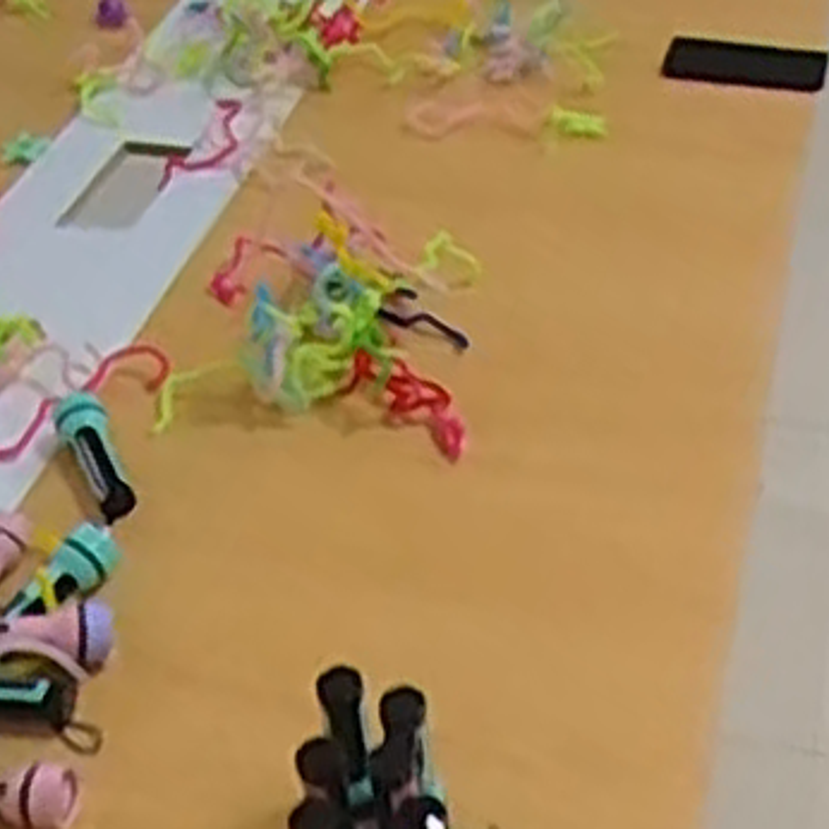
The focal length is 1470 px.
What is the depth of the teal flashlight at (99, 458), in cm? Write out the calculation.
Opposite edges: (65, 395), (129, 513)
Real span: about 9.3 cm
Span in pixels = sqrt((129 - 65)^2 + (513 - 395)^2) = 134 px
Distance = focal length * real span / span in pixels = 1470 * 9.3 / 134 = 102.0 cm
